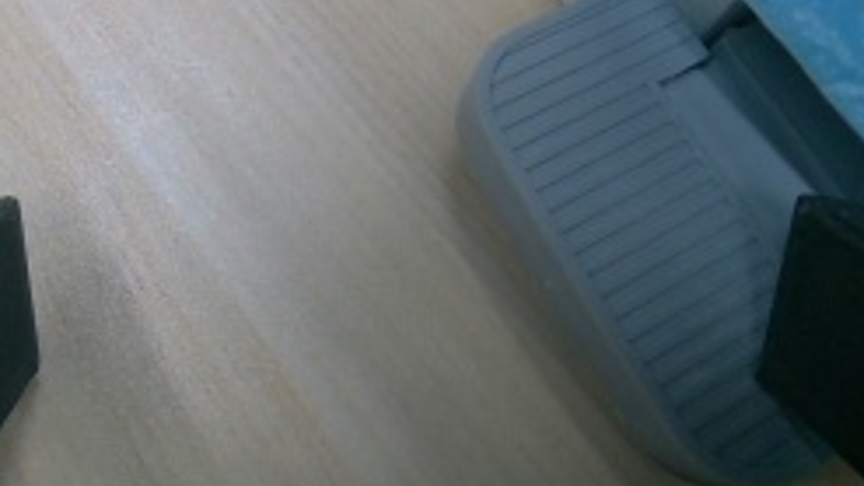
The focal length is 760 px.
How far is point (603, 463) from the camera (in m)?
0.106
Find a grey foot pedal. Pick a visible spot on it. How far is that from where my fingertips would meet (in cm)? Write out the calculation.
Where the fingertips would meet: at (384, 211), depth ≈ 11.2 cm
Grey foot pedal: at (641, 187), depth ≈ 10.6 cm
Forward = object depth − fingertip depth = 10.6 − 11.2 = -0.6 cm
Right of the fingertips ≈ 3.5 cm
Down from the fingertips ≈ -0.4 cm
Straight-line distance = √(forward² + right² + down²) = √((-0.6)² + 3.5² + (-0.4)²) = 3.6 cm
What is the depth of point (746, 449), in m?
0.089
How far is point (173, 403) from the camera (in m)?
0.101
